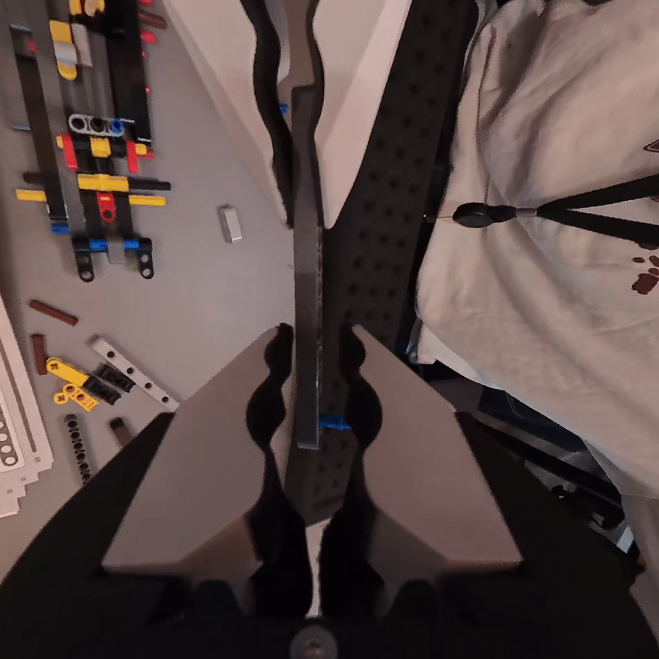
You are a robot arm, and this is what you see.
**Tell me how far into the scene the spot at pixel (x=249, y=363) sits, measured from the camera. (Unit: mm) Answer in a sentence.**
That's 113 millimeters.

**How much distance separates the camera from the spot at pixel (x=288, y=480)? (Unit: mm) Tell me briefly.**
Roughly 361 millimeters.

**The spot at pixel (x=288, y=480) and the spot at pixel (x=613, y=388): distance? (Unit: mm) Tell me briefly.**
Estimated: 282 millimeters.

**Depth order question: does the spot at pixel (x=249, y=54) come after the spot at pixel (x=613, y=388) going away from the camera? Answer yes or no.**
No.

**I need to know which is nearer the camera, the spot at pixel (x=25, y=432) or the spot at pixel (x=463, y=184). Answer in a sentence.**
The spot at pixel (x=25, y=432) is nearer the lens.

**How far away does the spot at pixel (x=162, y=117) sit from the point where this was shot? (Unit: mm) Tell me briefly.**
243 millimeters or so.

